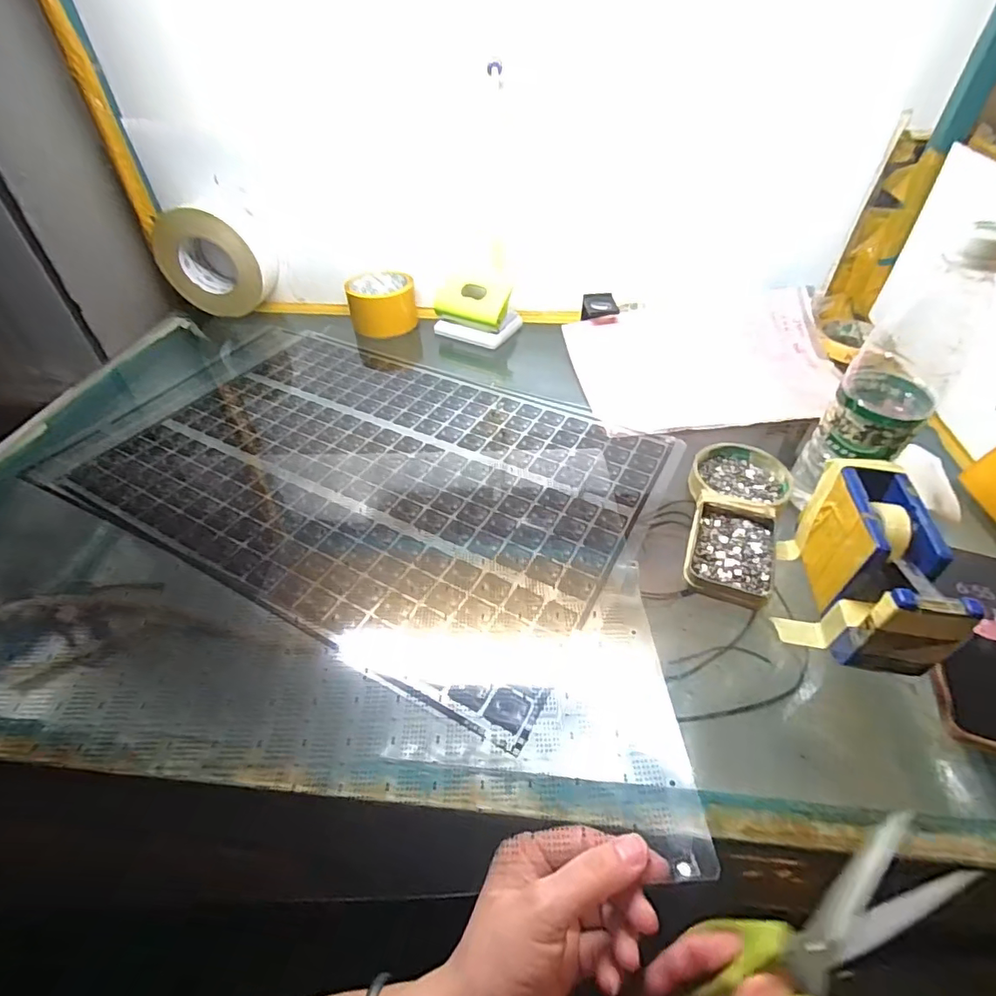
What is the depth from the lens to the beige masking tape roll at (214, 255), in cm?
70.5
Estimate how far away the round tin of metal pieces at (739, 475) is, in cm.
46.0
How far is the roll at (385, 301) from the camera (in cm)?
70.5
